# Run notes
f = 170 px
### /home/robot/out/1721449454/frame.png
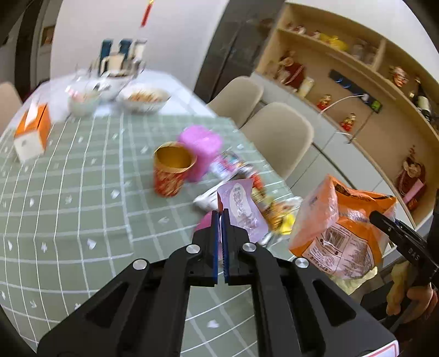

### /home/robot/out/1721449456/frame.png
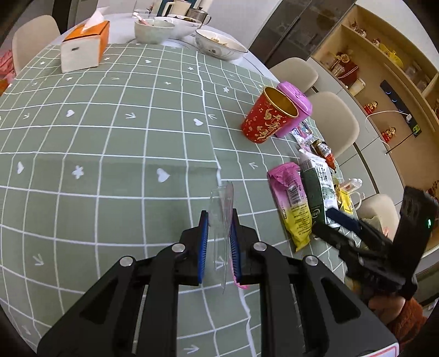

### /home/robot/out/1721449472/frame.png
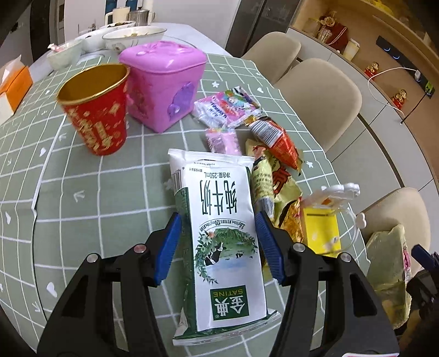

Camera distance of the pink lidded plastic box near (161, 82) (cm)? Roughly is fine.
13 centimeters

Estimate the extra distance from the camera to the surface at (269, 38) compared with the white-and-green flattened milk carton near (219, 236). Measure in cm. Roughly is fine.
71 centimeters

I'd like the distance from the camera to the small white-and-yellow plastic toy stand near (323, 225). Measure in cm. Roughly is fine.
14 centimeters

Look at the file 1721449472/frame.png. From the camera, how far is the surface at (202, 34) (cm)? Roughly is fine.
53 centimeters

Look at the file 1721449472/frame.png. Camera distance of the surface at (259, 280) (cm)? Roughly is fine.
10 centimeters

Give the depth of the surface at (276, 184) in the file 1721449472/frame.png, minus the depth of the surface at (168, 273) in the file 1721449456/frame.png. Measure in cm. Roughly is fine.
11 centimeters

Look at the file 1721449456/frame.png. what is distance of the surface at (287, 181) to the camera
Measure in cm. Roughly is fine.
24 centimeters

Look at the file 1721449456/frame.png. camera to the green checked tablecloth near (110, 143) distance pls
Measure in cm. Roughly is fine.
17 centimeters

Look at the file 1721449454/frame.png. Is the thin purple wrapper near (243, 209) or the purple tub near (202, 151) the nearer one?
the thin purple wrapper

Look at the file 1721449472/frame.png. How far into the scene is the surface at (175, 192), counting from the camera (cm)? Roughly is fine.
14 centimeters

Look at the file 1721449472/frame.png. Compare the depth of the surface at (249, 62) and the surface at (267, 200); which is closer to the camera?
the surface at (267, 200)

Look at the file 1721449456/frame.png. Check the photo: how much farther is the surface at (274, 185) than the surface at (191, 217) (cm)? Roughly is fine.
7 centimeters

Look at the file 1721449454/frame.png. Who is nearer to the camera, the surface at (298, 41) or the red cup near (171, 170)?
the red cup near (171, 170)

